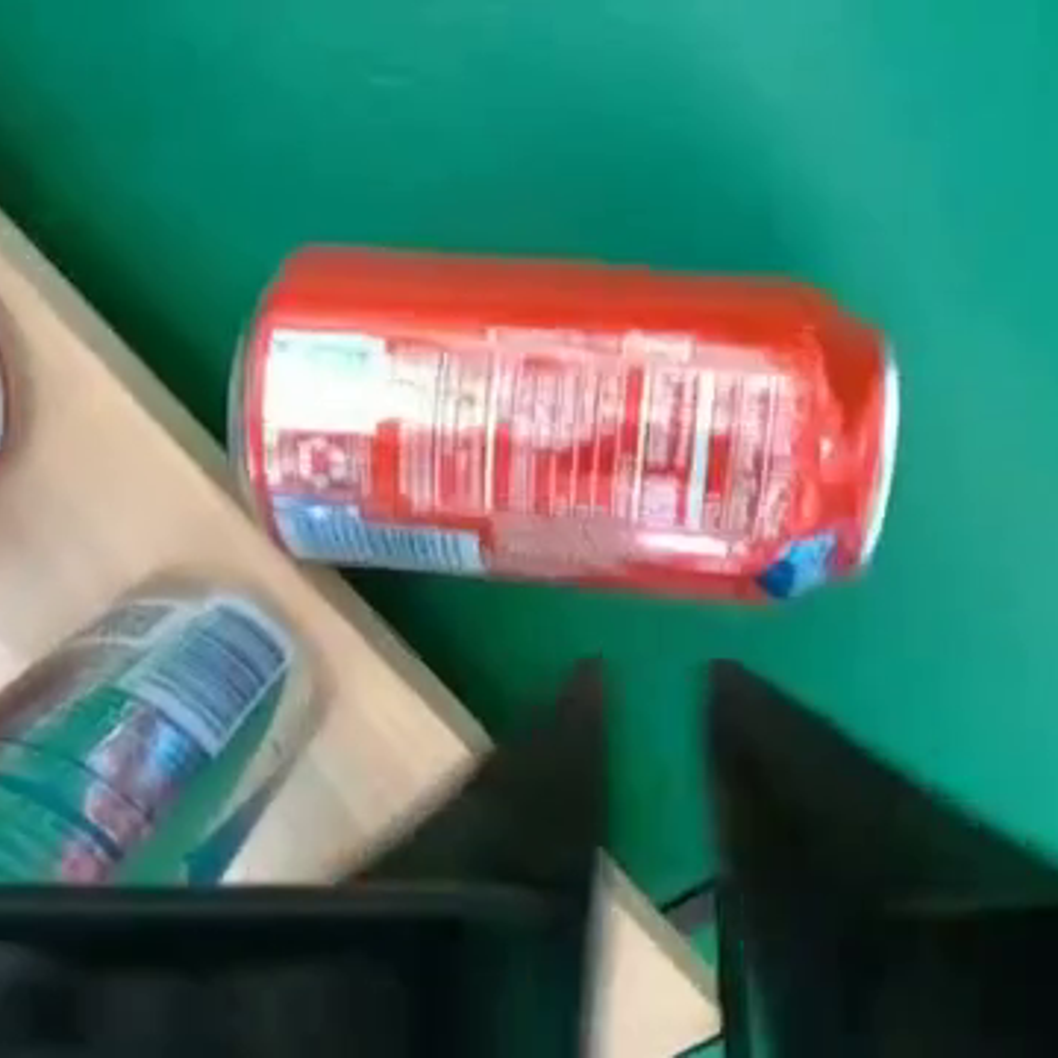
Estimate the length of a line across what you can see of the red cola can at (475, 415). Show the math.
Physical size ≈ 10.1 cm
Endpoints: (232, 394), (894, 452)
Size in pixels = √((894 − 232)² + (452 − 394)²) = 665 px
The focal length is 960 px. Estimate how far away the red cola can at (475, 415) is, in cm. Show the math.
Distance = focal length × physical size ÷ size in pixels = 960 × 10.1 ÷ 665 = 14.6 cm
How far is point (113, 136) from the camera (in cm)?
21.9
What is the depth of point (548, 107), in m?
0.207
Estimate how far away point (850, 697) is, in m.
0.251
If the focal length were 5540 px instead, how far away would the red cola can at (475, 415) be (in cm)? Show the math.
Distance = focal length × physical size ÷ size in pixels = 5540 × 10.1 ÷ 665 = 84.1 cm
